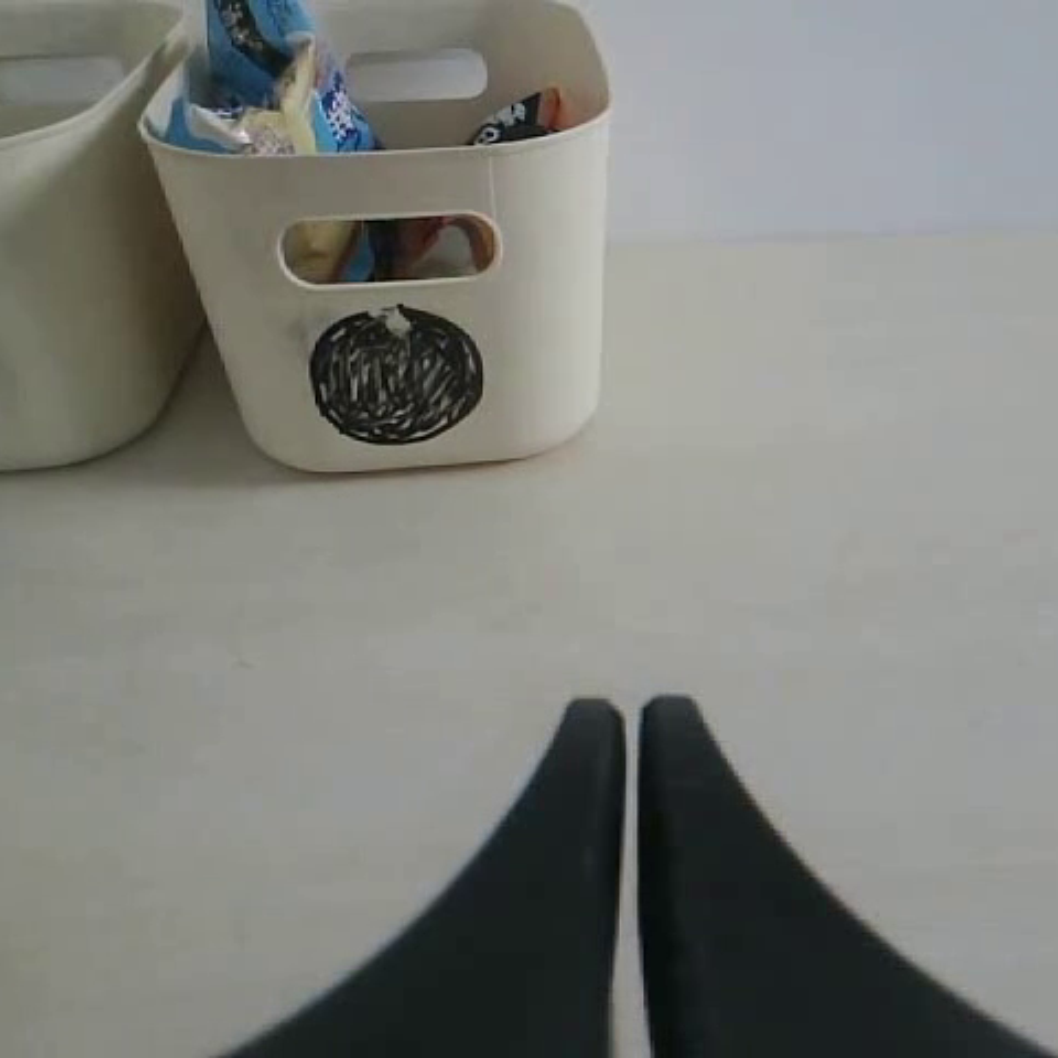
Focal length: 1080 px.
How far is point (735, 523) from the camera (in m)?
0.440
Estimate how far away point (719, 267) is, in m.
0.645
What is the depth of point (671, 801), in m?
0.092
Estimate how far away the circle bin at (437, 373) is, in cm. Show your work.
Actual size ≈ 15.6 cm
Edges: (189, 252), (604, 218)
Size in pixels = √((604 − 189)² + (252 − 218)²) = 416 px
Distance = focal length × actual size / size in pixels = 1080 × 15.6 / 416 = 40.5 cm
